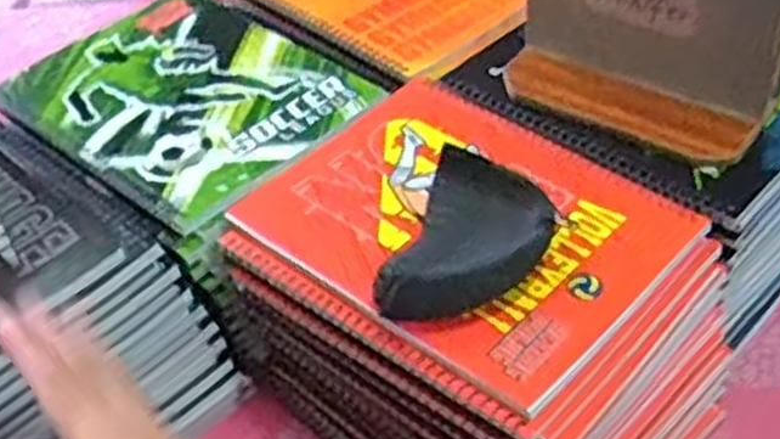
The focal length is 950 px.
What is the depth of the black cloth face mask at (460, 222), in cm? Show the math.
Edge pixels: (483, 156), (396, 322)
True span: about 8.7 cm
Span in the image = sqrt((483 - 396)^2 + (322 - 156)^2) = 187 px
Distance from the camera = focal length * true span / span in the image = 950 * 8.7 / 187 = 44.2 cm
